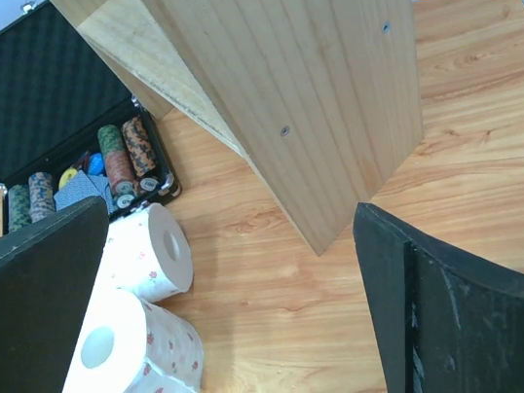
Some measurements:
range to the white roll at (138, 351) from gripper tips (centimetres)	29.8
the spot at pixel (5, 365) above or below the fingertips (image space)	below
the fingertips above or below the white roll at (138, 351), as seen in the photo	above
